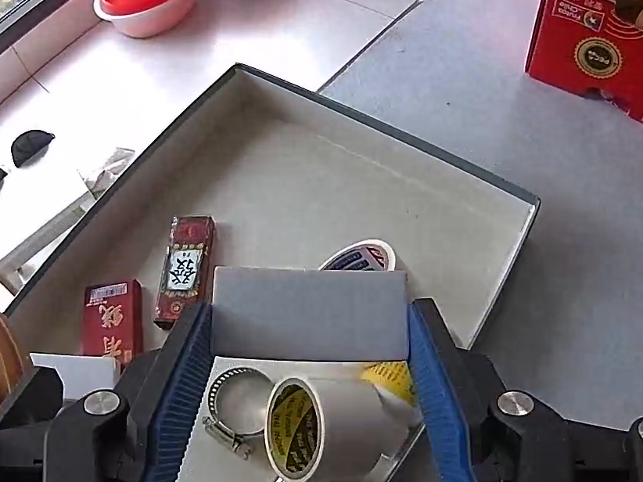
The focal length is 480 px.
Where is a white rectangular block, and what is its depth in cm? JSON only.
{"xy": [310, 314], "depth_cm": 12.0}
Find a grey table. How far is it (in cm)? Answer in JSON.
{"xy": [619, 239], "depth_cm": 24.8}
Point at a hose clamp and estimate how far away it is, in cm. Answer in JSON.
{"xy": [231, 396], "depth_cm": 22.0}
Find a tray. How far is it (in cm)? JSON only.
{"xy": [384, 138], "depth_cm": 27.1}
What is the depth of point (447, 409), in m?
0.08
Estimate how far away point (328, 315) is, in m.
0.12
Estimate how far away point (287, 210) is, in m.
0.28
